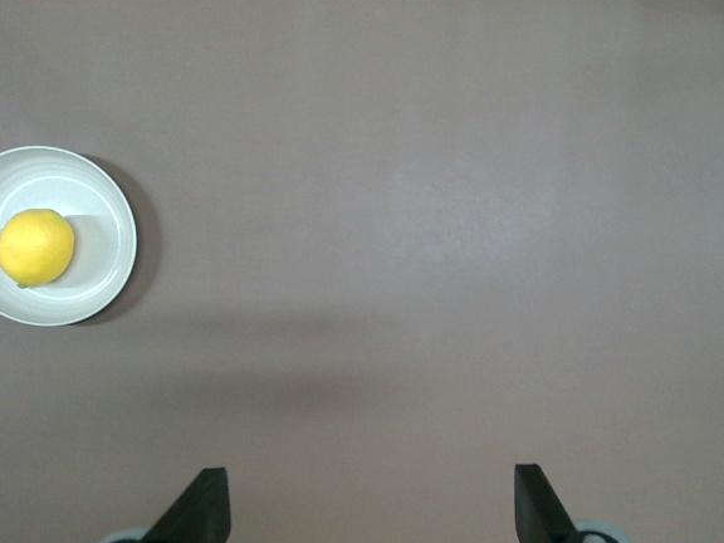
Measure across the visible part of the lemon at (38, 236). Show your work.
Real size ≈ 8.1 cm
Edges: (38, 209), (38, 284)
Apparent size = 284 - 209 = 75 px
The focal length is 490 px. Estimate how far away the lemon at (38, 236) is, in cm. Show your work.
Depth = focal length * real size / apparent size = 490 * 8.1 / 75 = 52.9 cm
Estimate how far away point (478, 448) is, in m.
0.59
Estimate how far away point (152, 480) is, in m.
0.57
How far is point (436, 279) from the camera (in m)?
0.58
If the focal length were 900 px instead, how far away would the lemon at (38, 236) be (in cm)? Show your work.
Depth = focal length * real size / apparent size = 900 * 8.1 / 75 = 97.2 cm
